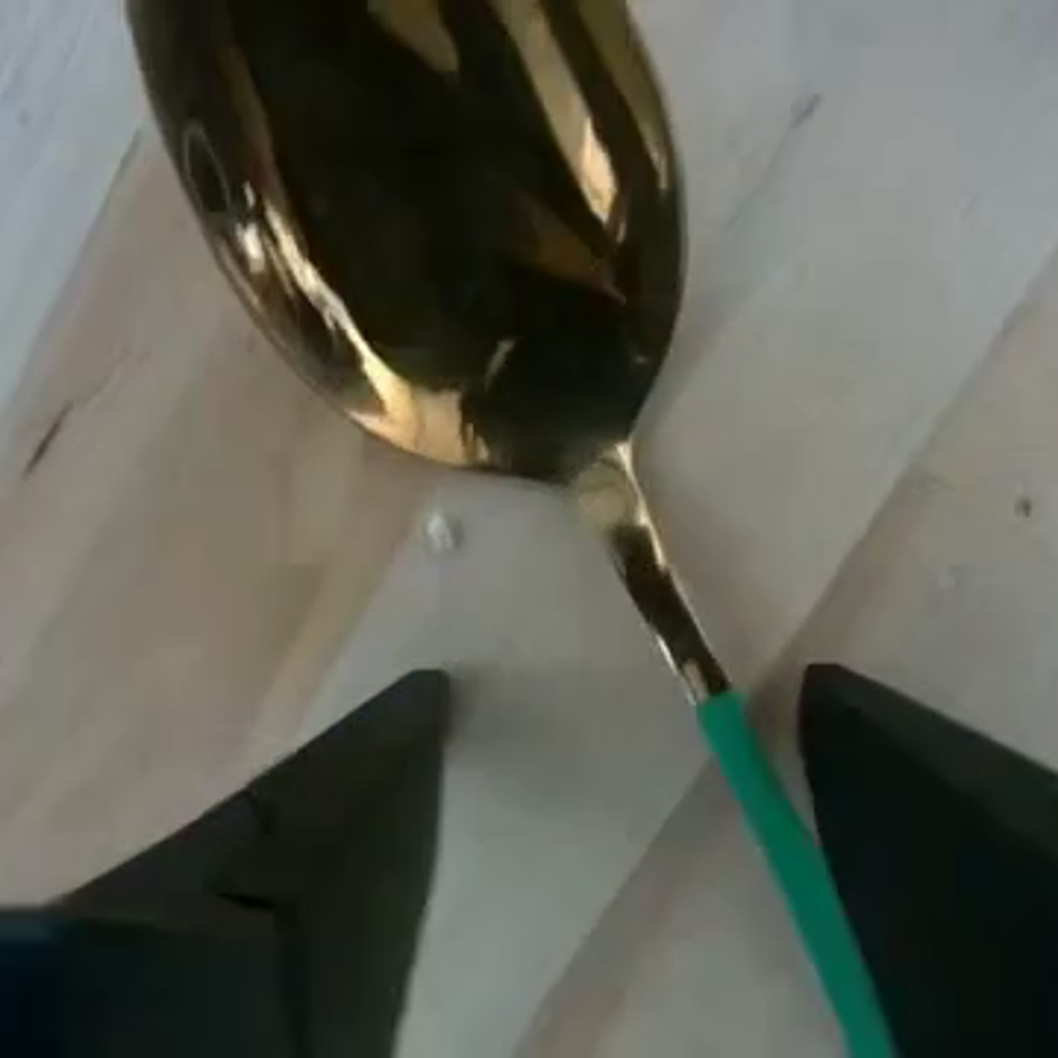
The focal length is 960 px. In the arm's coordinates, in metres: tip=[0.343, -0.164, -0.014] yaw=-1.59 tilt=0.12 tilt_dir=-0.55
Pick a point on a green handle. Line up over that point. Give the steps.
Green handle: pixel (786, 853)
Where the gripper would land: (626, 698)
Error right in the picture ~ 0.018 m
Error up in the picture ~ -0.018 m
Picture right, in the arm's axes = (cos(yaw), sin(yaw)) = (cos(-1.59), sin(-1.59)) = (-0.019, -1.000)
Picture up, in the arm's axes = (-sin(yaw), cos(yaw)) = (1.000, -0.019)
Move = error right * picture right + error up * picture up = 0.018 * (-0.019, -1.000) + (-0.018) * (1.000, -0.019) = (-0.018, -0.018) m
Target = tip + move = (0.343, -0.164) + (-0.018, -0.018) = (0.325, -0.182) m
Length of the move = sqrt((-0.018)**2 + (-0.018)**2) = 0.025 m
Already lined up (within 0.02 m)? 0.025 >= 0.02, so no
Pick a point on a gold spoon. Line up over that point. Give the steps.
Gold spoon: pixel (430, 239)
Where the gripper would land: (626, 698)
Error right in the picture ~ -0.020 m
Error up in the picture ~ 0.051 m
Picture right, in the arm's axes = (cos(yaw), sin(yaw)) = (cos(-1.59), sin(-1.59)) = (-0.019, -1.000)
Picture up, in the arm's axes = (-sin(yaw), cos(yaw)) = (1.000, -0.019)
Move = error right * picture right + error up * picture up = -0.020 * (-0.019, -1.000) + 0.051 * (1.000, -0.019) = (0.051, 0.019) m
Target = tip + move = (0.343, -0.164) + (0.051, 0.019) = (0.394, -0.145) m
Length of the move = sqrt(0.051**2 + 0.019**2) = 0.054 m
Already lined up (within 0.02 m)? 0.054 >= 0.02, so no
